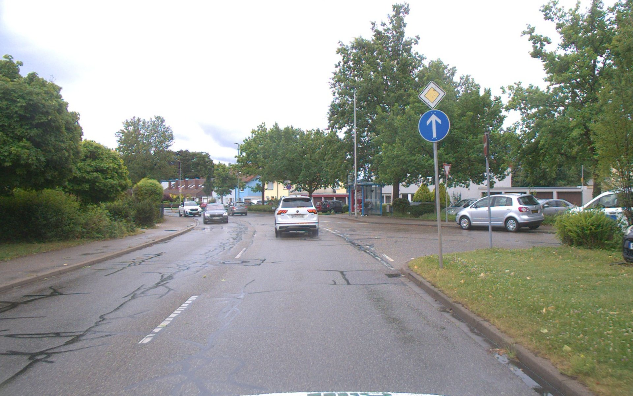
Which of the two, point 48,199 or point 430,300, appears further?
point 48,199

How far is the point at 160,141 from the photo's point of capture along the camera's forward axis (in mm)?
71040

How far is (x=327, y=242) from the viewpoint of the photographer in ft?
61.7

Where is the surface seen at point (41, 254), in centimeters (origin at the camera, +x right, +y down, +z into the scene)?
(-807, 165, 1530)

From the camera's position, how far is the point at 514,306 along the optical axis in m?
6.36

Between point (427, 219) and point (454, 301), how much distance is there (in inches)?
994

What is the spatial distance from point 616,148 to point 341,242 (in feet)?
29.9

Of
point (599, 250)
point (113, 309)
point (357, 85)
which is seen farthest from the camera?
point (357, 85)

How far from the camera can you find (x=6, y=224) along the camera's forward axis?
17.8 m

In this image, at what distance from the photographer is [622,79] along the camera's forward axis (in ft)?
41.2

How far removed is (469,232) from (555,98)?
8570 millimetres

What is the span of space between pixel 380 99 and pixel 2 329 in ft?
113

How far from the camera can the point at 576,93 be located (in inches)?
983

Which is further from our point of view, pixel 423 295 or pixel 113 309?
pixel 423 295

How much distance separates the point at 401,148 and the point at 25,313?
2424cm

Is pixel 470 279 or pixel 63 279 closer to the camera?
pixel 470 279

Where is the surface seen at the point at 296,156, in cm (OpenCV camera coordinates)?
(-266, -386, 5583)

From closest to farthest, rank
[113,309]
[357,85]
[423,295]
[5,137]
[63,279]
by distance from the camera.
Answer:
[113,309]
[423,295]
[63,279]
[5,137]
[357,85]

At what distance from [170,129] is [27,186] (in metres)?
55.7

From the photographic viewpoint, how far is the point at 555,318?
18.8 ft

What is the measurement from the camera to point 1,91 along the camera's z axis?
47.4 ft

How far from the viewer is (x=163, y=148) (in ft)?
230

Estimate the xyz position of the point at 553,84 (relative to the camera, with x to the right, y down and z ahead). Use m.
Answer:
(10.69, -4.83, 24.56)
